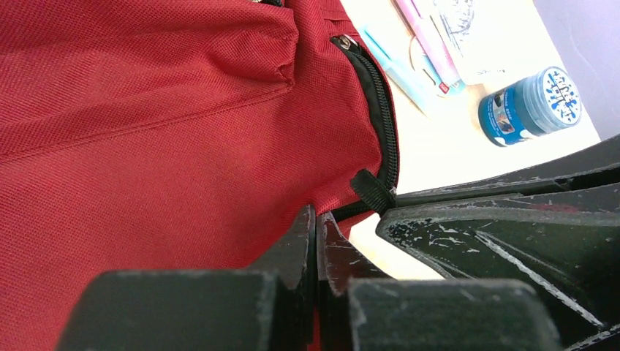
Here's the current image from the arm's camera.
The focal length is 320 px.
Is the surface at (337, 158) nearer to the point the photo was taken from than the surface at (600, 333)? Write 1 for yes and 0 for no. Answer: 0
How much further from the camera does the surface at (549, 102) appear to be than the surface at (55, 241) in centimeters? Answer: 15.0 centimetres.
How do the surface at (424, 272) and the surface at (387, 205) compare, which is closer to the camera? Answer: The surface at (387, 205).
